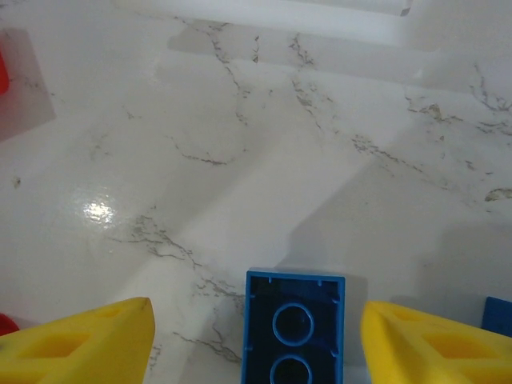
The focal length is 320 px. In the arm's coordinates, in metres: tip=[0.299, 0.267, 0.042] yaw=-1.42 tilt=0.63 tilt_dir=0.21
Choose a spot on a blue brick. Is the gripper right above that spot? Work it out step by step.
Blue brick: at (294, 320)
Going straight down, the gripper lands at: (259, 310)
Offset right in the picture ≈ 0.012 m
Offset up in the picture ≈ -0.004 m
Picture right, in the arm's axes = (cos(yaw), sin(yaw)) = (cos(-1.42), sin(-1.42)) = (0.150, -0.989)
Picture up, in the arm's axes = (-sin(yaw), cos(yaw)) = (0.989, 0.150)
Move = offset right × picture right + offset up × picture up = 0.012 × (0.150, -0.989) + (-0.004) × (0.989, 0.150) = (-0.002, -0.012) m
New position = tip + move = (0.299, 0.267) + (-0.002, -0.012) = (0.297, 0.255) m
Distance to move = √((-0.002)² + (-0.012)²) = 0.012 m
Lined up (within 0.02 m)? 0.012 < 0.02, so yes
